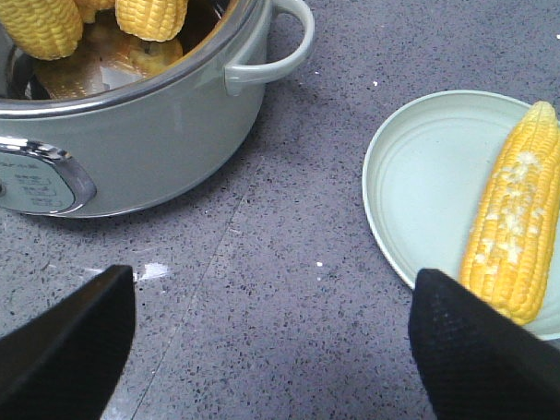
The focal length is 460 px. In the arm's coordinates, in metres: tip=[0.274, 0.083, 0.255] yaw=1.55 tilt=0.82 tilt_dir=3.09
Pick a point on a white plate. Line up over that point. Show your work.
White plate: at (430, 156)
Spot straight below the gripper: (259, 364)
Offset right in the image ≈ 0.133 m
Offset up in the image ≈ 0.161 m
Image right, in the arm's axes = (cos(yaw), sin(yaw)) = (cos(1.55), sin(1.55)) = (0.021, 1.000)
Image up, in the arm's axes = (-sin(yaw), cos(yaw)) = (-1.000, 0.021)
Move = offset right · image right + offset up · image up = 0.133 · (0.021, 1.000) + 0.161 · (-1.000, 0.021) = (-0.158, 0.136) m
Goal = tip + move = (0.274, 0.083) + (-0.158, 0.136) = (0.116, 0.219) m
Length of the move = √((-0.158)² + 0.136²) = 0.208 m
Already lined up (within 0.02 m)? 0.208 ≥ 0.02, so no
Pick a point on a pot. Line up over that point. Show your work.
Pot: at (121, 150)
Spot straight below the gripper: (259, 364)
Offset right in the image ≈ -0.081 m
Offset up in the image ≈ 0.099 m
Image right, in the arm's axes = (cos(yaw), sin(yaw)) = (cos(1.55), sin(1.55)) = (0.021, 1.000)
Image up, in the arm's axes = (-sin(yaw), cos(yaw)) = (-1.000, 0.021)
Move = offset right · image right + offset up · image up = -0.081 · (0.021, 1.000) + 0.099 · (-1.000, 0.021) = (-0.101, -0.079) m
Goal = tip + move = (0.274, 0.083) + (-0.101, -0.079) = (0.173, 0.004) m
Length of the move = √((-0.101)² + (-0.079)²) = 0.128 m
Already lined up (within 0.02 m)? 0.128 ≥ 0.02, so no
